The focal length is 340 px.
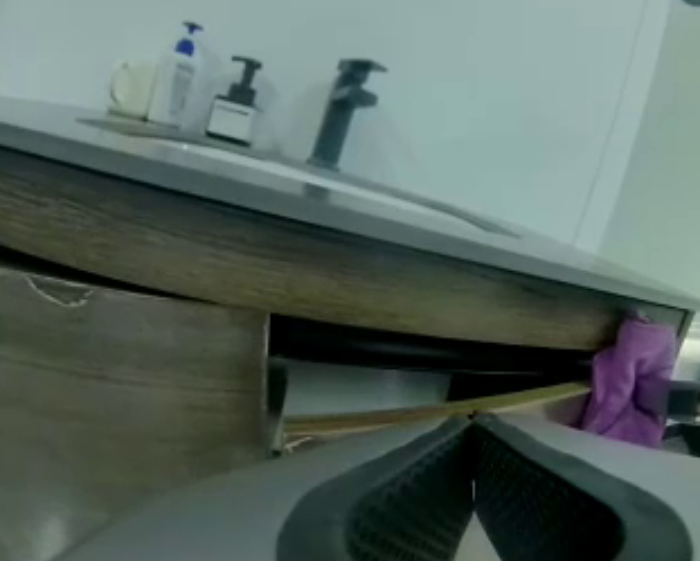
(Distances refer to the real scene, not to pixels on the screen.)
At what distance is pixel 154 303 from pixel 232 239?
0.06 meters

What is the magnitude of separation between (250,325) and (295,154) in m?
0.47

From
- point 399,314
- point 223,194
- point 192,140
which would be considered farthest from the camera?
point 192,140

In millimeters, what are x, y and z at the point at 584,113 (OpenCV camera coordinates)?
(516, -386, 593)

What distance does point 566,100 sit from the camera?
0.58 metres

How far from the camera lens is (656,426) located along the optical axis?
0.20 m

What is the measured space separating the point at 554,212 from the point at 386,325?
2.219 feet

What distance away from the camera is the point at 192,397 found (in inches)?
8.49

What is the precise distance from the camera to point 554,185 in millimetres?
653

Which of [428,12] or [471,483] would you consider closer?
[471,483]

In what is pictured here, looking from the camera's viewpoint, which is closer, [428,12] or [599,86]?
[428,12]

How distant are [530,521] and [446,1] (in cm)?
74.7

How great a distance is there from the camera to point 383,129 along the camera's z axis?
0.60 m

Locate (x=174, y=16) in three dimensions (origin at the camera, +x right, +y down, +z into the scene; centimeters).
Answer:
(-34.0, -43.9, 50.4)

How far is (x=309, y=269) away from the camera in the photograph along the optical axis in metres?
0.19

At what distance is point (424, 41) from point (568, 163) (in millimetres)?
423

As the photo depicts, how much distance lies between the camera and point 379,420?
19.5cm

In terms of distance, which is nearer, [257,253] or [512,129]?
[257,253]

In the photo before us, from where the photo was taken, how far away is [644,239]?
0.77 meters

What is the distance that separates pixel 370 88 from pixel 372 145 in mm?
104

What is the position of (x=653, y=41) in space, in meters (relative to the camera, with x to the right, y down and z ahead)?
(0.749, -0.633, 0.519)

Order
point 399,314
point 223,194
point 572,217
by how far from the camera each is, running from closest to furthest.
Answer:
point 223,194 < point 399,314 < point 572,217

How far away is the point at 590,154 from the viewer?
2.061ft
